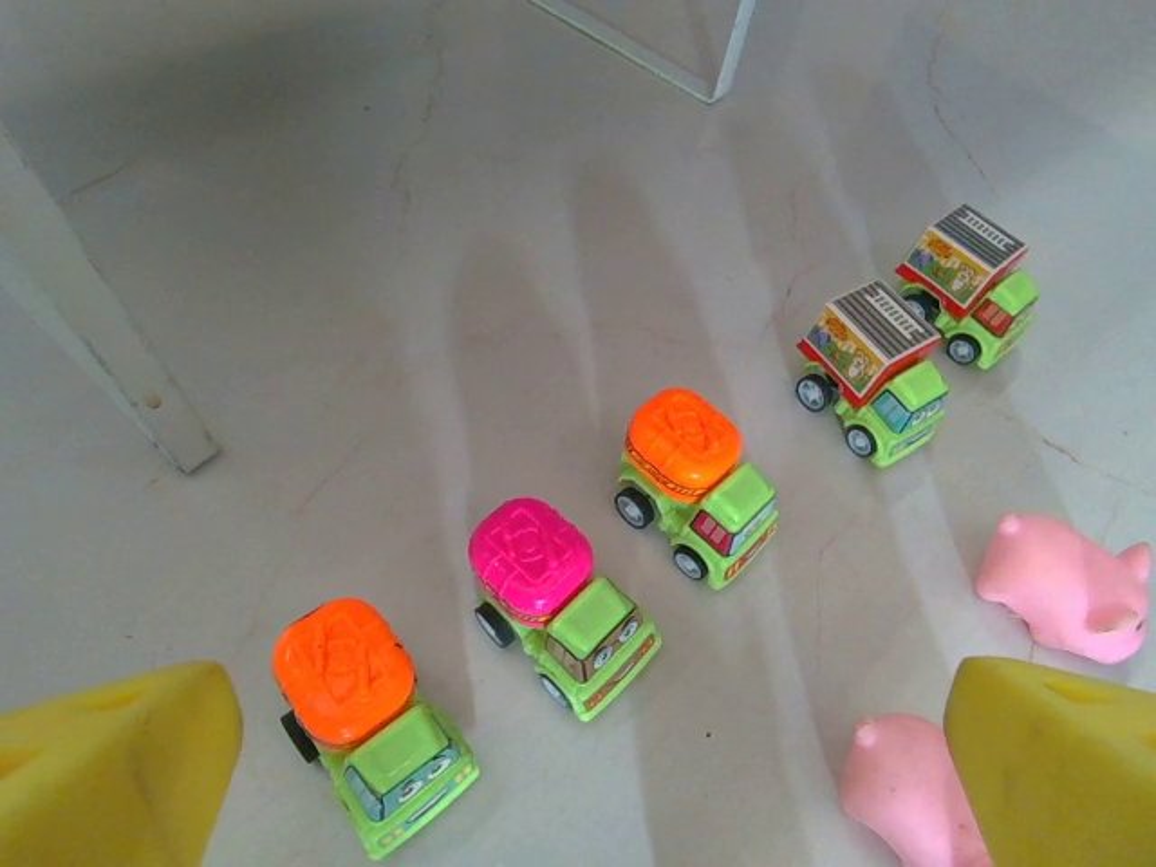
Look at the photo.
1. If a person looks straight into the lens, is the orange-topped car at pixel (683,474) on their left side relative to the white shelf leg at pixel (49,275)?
yes
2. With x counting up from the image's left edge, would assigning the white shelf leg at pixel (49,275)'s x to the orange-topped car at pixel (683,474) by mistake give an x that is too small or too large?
too small
